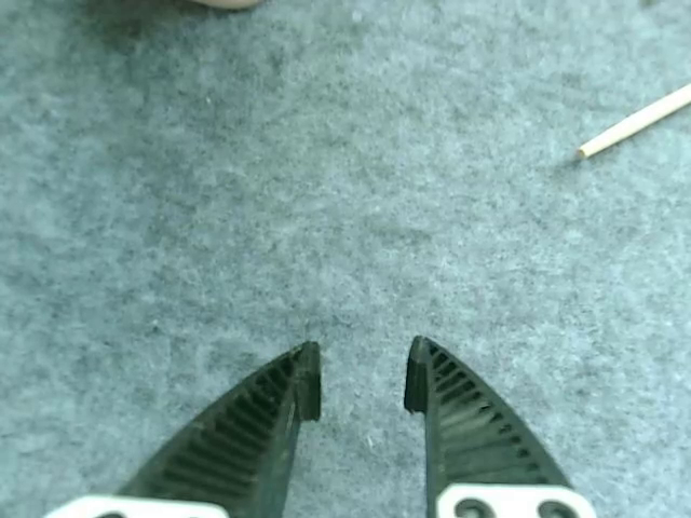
Of the spot at <139, 55> and the spot at <485, 401>, the one with the larger depth is the spot at <139, 55>.
The estimated depth of the spot at <261, 233> from the camera is 0.14 meters.
From the lens, the spot at <388, 433> is about 0.14 meters away.
The depth of the spot at <610, 240> is 0.16 meters.
Measured in 3D, the distance from the spot at <610, 240> to the spot at <116, 266> is 0.15 meters.
